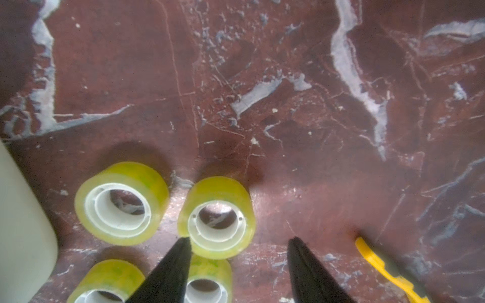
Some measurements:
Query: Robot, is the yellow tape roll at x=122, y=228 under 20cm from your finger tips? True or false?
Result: True
